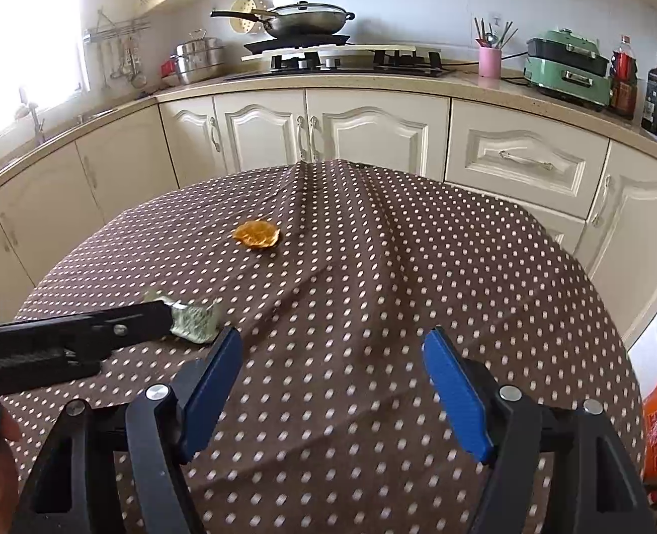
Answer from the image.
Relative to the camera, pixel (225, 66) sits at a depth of 138.5 centimetres.
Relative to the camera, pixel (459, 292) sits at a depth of 20.7 centimetres.
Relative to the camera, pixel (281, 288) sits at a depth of 22.4 centimetres.
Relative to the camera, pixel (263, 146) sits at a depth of 96.7 centimetres.
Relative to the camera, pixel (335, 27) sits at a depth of 89.0 centimetres.
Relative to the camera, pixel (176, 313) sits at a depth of 19.3 centimetres.
